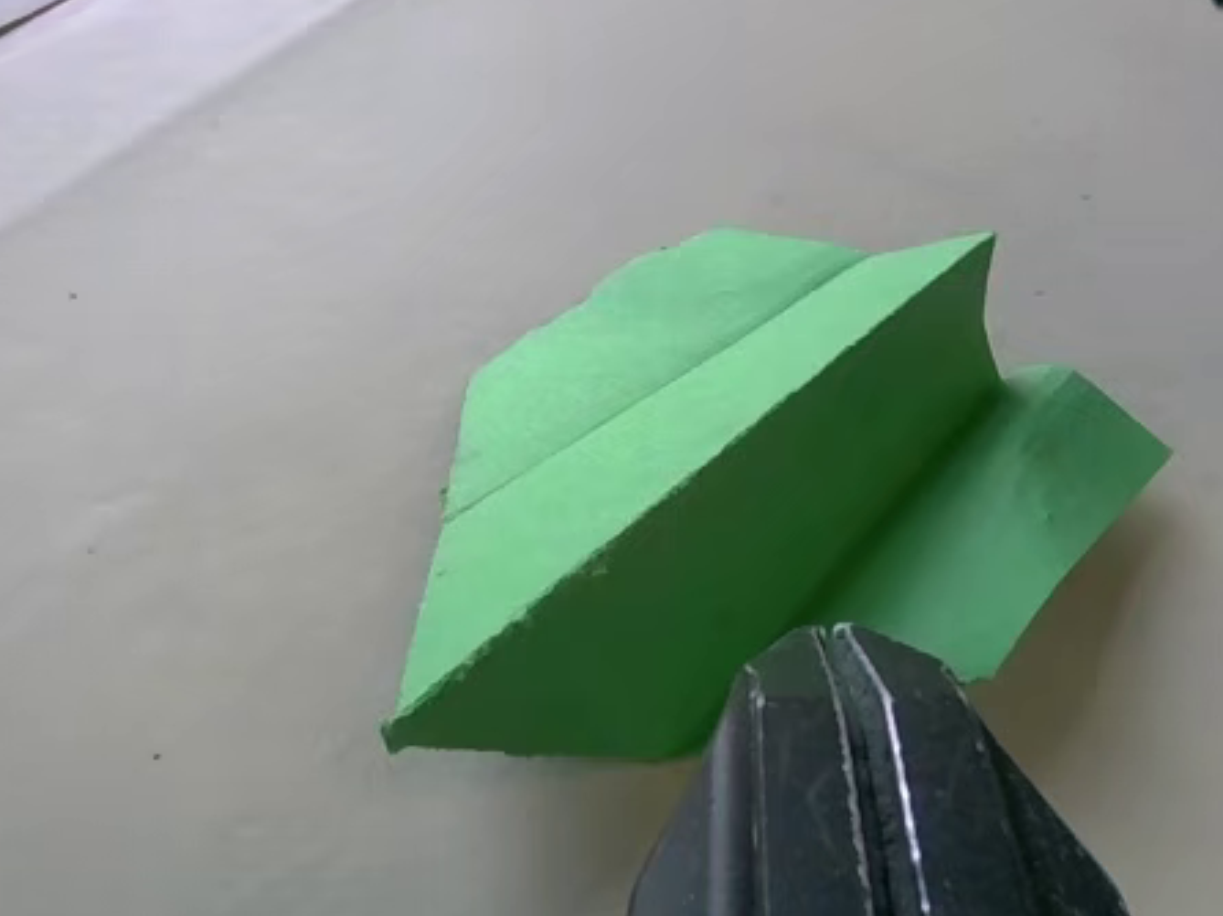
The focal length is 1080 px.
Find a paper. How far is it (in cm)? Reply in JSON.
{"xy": [766, 440], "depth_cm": 14.2}
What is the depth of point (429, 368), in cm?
20.3
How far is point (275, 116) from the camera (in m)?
0.249
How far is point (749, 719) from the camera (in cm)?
7.5
